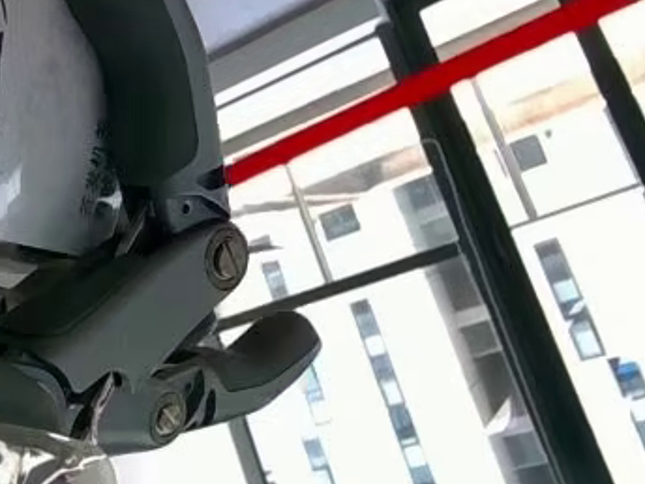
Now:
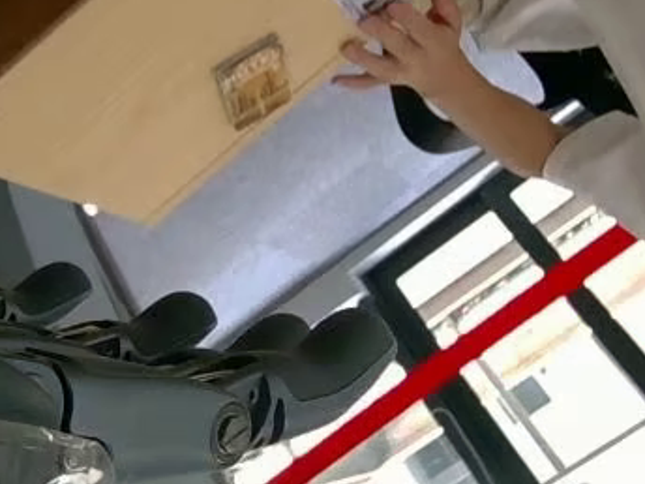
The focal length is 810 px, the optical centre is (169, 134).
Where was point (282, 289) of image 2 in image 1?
[302, 0]
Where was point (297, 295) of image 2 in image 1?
[317, 8]
